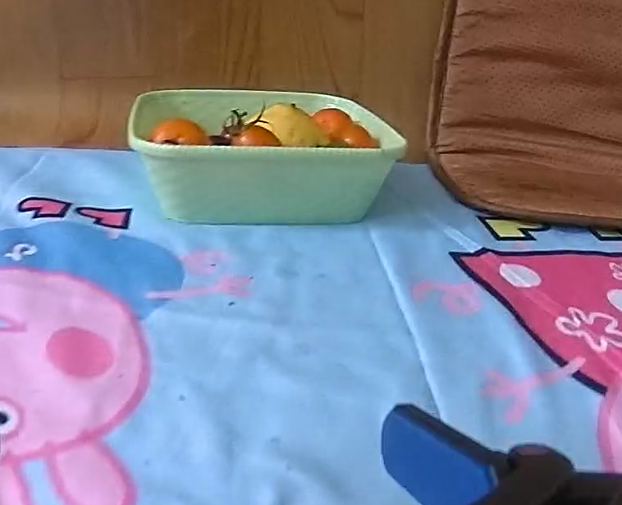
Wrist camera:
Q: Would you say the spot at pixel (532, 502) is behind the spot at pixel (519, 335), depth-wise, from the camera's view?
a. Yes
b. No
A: b
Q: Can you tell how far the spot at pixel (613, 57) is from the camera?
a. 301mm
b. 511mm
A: b
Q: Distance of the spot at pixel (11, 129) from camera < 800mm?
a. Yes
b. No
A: a
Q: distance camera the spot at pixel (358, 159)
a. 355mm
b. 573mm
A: a
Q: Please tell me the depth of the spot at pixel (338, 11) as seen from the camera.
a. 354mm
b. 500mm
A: b
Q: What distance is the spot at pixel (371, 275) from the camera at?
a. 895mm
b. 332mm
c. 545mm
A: b
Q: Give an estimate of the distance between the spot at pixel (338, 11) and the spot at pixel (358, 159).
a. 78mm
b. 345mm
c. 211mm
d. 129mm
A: c
